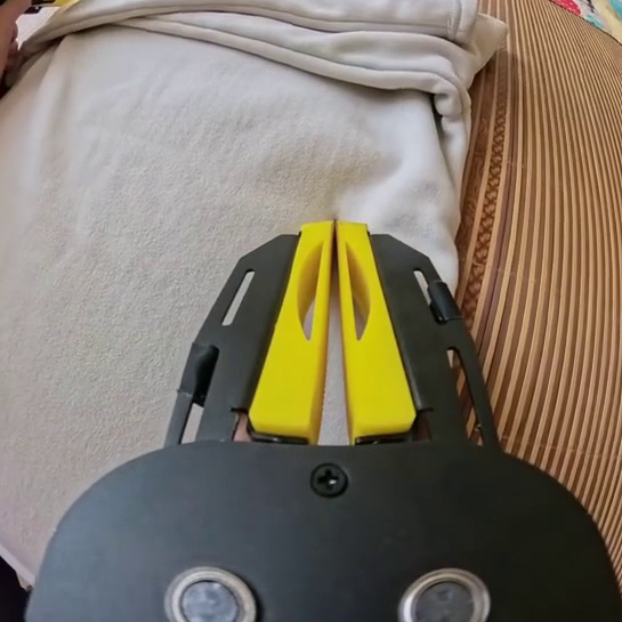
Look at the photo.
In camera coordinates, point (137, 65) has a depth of 0.17 meters.
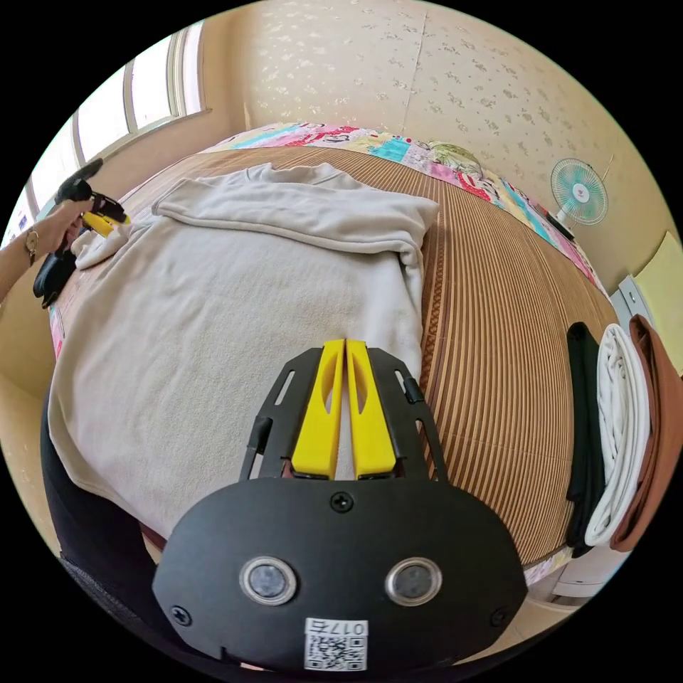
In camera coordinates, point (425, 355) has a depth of 0.18 meters.
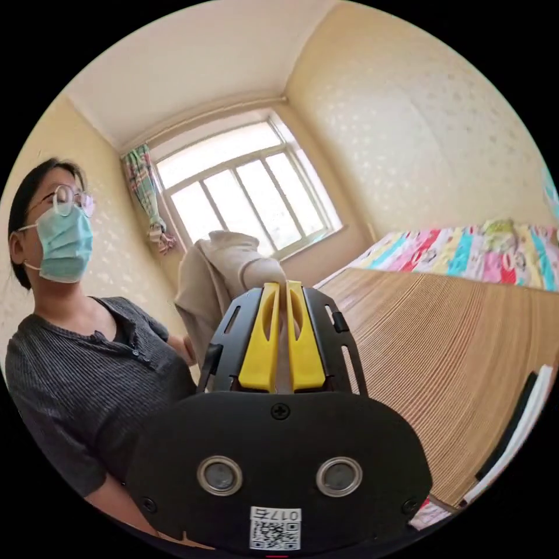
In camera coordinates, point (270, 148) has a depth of 1.88 meters.
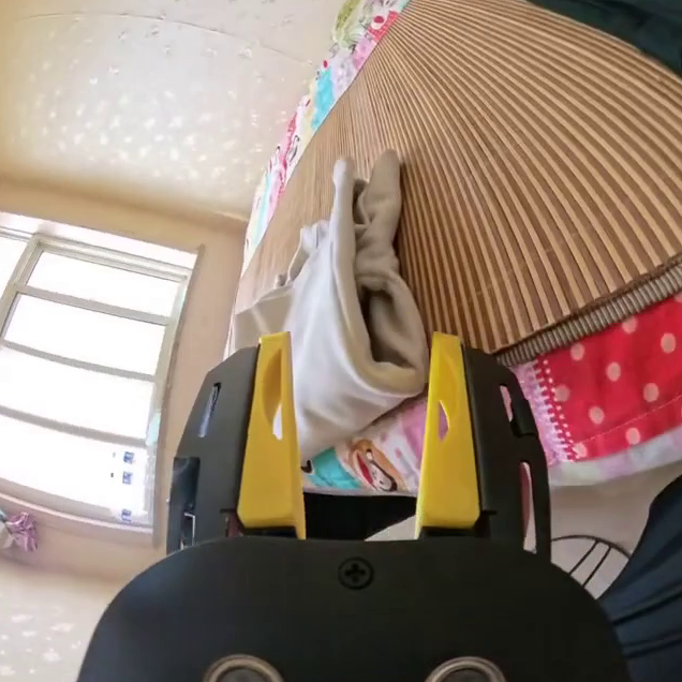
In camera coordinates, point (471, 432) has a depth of 0.07 meters.
